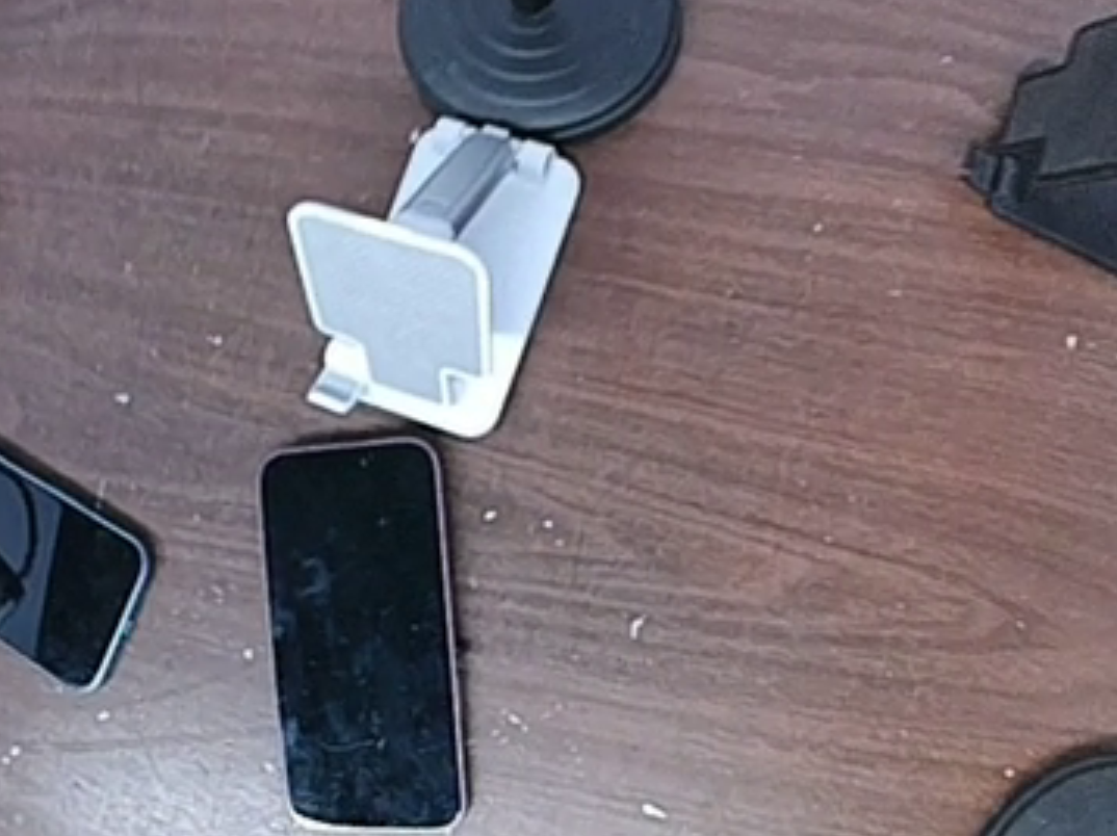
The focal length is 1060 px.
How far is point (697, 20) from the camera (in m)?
0.388
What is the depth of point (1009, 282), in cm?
35.6
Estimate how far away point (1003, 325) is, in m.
0.355
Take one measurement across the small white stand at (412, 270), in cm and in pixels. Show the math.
Physical span ≈ 10.9 cm
Edges: (368, 404), (461, 123)
Span in pixels = √((461 − 368)² + (404 − 123)²) = 296 px
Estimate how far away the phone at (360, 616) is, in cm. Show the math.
Physical span ≈ 14.4 cm
Edges: (347, 445), (378, 827)
Span in pixels = √((378 − 347)² + (827 − 445)²) = 383 px
Distance from the camera = focal length × physical span / span in pixels = 1060 × 14.4 / 383 = 39.9 cm
